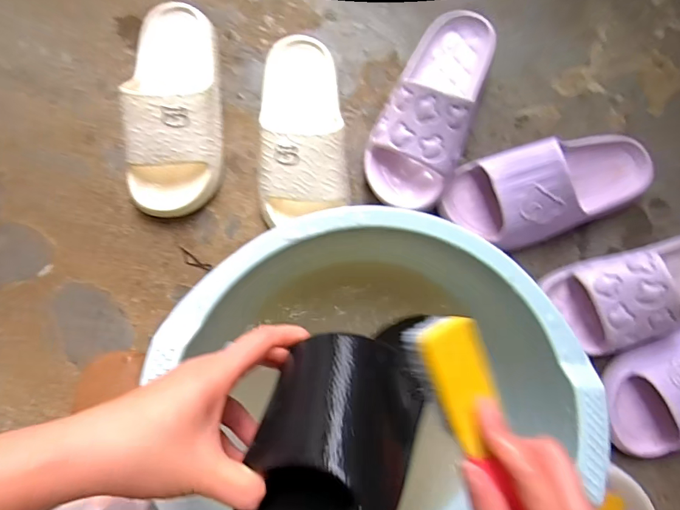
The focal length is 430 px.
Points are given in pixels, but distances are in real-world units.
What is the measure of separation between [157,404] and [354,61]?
47.5cm

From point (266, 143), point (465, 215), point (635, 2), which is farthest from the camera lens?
point (635, 2)

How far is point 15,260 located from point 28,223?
0.044 meters

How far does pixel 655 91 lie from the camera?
56.8 centimetres

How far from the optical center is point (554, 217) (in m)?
0.480

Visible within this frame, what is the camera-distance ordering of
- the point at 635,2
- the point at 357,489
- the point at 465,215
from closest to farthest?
the point at 357,489 < the point at 465,215 < the point at 635,2

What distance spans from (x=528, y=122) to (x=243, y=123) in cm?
35.9

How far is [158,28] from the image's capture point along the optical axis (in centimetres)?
51.4

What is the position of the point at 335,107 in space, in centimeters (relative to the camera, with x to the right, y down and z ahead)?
(-0.6, -17.5, 51.4)

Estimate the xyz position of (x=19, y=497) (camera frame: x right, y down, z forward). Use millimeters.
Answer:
(-146, 110, 189)

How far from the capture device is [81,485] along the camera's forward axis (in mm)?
200

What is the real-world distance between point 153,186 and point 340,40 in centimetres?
29.5

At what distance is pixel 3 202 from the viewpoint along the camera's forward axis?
1.643ft

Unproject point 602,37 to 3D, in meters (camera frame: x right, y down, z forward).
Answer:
(0.341, -0.282, 0.577)

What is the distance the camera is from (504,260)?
0.378 m

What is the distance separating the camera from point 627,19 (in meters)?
0.578

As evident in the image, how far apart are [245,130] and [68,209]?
0.751 ft

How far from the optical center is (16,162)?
20.20 inches

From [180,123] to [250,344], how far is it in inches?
11.86

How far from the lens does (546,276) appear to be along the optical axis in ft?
1.702

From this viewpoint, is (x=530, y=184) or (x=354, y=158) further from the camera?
(x=354, y=158)

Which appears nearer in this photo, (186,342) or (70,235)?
(186,342)

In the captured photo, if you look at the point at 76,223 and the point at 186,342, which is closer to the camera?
the point at 186,342
